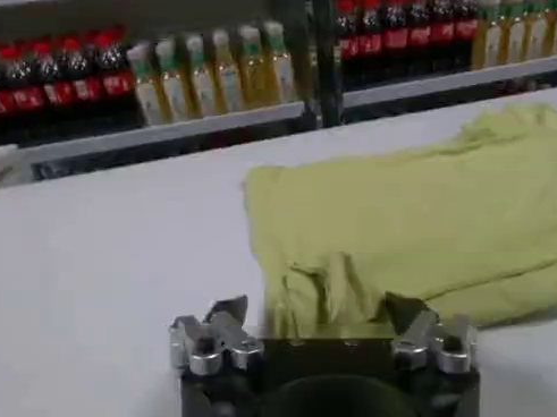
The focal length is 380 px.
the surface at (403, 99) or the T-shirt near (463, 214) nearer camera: the T-shirt near (463, 214)
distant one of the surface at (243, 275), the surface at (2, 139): the surface at (2, 139)
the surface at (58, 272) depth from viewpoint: 31.5 cm
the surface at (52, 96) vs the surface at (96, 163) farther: the surface at (96, 163)
